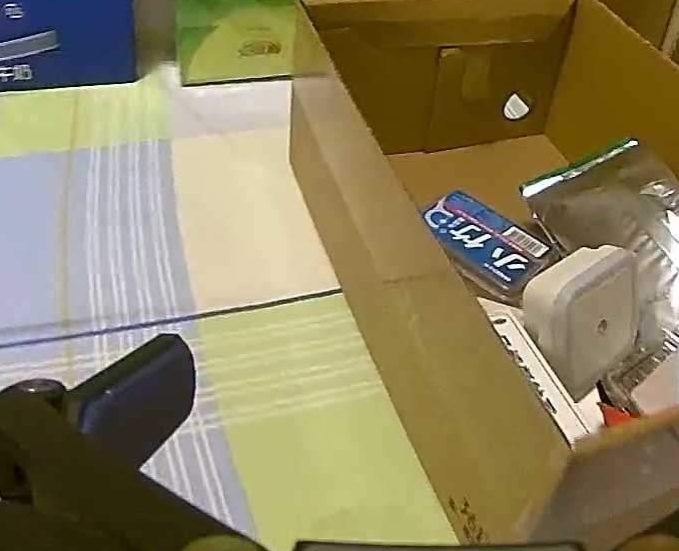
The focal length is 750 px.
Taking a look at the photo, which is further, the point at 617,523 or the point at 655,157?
the point at 655,157

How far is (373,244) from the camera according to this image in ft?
1.171

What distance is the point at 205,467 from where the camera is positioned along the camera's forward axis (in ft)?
1.148

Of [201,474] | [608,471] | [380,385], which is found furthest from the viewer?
[380,385]

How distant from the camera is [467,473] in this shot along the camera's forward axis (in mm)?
299

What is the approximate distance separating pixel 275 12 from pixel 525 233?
0.885 feet

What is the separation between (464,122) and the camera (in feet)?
1.750

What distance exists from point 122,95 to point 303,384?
0.309 meters

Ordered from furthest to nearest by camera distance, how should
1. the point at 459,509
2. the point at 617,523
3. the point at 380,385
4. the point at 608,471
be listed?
the point at 380,385, the point at 459,509, the point at 617,523, the point at 608,471

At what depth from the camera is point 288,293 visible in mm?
438

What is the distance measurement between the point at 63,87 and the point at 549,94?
38.9cm

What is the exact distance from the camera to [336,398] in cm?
38.6

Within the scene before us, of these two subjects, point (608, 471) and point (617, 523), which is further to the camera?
point (617, 523)

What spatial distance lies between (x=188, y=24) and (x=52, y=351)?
0.937ft

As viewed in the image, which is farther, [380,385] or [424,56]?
[424,56]

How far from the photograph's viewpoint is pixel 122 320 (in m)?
0.411

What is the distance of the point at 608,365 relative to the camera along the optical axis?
1.152 feet

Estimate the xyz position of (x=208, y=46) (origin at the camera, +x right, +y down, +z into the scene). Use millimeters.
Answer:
(-106, -177, 566)

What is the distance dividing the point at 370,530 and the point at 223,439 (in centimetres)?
8.5

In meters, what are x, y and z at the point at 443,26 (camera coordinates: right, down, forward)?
(0.067, -0.164, 0.470)

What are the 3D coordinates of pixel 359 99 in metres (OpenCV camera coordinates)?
(0.012, -0.118, 0.494)

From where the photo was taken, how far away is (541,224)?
0.436m

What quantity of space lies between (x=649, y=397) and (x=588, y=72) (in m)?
0.263
